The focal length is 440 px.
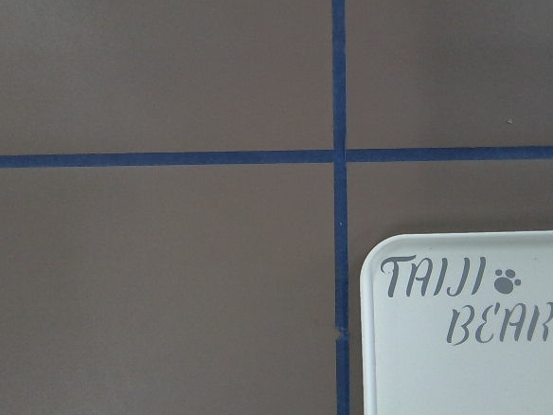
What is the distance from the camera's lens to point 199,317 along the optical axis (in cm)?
34.3

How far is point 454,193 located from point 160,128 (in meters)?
0.231

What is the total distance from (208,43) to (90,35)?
94mm

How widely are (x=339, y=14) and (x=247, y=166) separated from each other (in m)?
0.135

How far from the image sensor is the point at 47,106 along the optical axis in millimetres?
348

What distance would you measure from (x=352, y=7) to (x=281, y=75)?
0.075 metres

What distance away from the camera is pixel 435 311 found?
331 millimetres

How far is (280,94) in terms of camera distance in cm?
33.9

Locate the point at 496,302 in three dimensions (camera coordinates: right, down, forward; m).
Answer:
(0.165, 0.072, 0.329)

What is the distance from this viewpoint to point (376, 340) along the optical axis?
0.332m

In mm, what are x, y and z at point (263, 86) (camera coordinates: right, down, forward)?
(-10, -93, 339)

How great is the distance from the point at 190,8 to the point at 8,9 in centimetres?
14.7

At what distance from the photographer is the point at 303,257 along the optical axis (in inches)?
13.33

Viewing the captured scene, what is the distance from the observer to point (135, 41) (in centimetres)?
34.4

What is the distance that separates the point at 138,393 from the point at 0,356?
0.379 feet

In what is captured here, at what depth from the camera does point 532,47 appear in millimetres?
329

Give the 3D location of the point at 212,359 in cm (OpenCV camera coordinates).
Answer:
(-5.0, 11.8, 34.3)

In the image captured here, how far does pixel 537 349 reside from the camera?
0.327 meters
